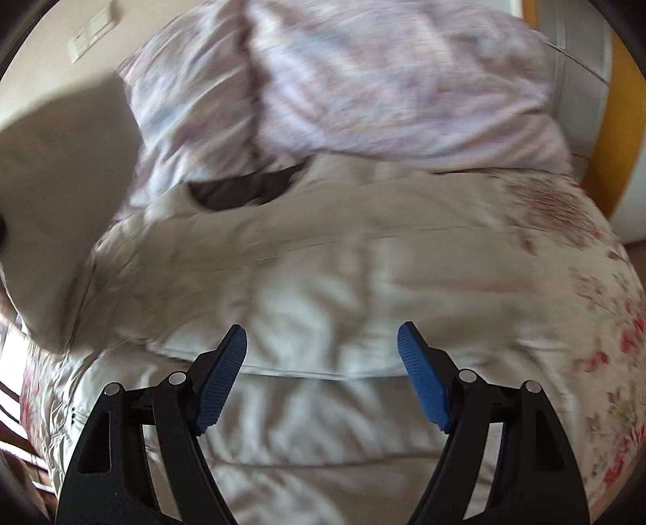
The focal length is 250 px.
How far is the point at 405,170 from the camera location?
1.003 feet

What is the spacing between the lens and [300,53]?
9.57 inches

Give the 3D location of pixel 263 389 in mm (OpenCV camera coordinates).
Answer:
(-42, 91, 164)

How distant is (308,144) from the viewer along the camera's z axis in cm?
32.0

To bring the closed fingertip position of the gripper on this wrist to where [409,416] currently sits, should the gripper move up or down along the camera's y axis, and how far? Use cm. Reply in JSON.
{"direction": "down", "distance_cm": 7.0}

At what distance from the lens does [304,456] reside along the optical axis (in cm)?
12.9

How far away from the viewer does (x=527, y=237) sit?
0.718 ft

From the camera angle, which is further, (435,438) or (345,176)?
(345,176)

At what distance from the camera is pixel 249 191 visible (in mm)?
321

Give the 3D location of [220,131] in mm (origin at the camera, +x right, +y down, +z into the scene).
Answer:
(-146, -193, 304)

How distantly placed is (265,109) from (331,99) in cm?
10.3

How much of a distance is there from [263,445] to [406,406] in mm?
103

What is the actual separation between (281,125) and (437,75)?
0.229m

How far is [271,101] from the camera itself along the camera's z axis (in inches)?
12.04

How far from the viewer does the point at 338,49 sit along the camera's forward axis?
0.235 m

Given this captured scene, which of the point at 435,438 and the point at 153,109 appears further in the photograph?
the point at 153,109

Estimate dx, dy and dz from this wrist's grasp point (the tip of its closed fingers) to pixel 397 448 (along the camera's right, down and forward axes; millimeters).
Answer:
(52, 91, 4)

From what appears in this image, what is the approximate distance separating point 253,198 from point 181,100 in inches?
7.91

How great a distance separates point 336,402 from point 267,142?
33.7 centimetres

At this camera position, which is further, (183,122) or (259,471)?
(183,122)

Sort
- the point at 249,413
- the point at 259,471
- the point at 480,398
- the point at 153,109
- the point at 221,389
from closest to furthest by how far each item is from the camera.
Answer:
the point at 480,398 → the point at 221,389 → the point at 259,471 → the point at 249,413 → the point at 153,109

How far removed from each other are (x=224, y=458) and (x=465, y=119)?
0.452 m

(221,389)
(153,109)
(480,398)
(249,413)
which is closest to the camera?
(480,398)

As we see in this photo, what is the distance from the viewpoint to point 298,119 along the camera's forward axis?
304mm

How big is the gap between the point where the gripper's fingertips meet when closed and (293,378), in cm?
6.5

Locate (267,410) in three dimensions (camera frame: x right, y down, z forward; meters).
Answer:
(-0.038, 0.103, 0.152)

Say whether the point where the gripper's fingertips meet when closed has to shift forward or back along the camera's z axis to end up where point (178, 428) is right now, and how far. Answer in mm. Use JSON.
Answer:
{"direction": "back", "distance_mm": 80}
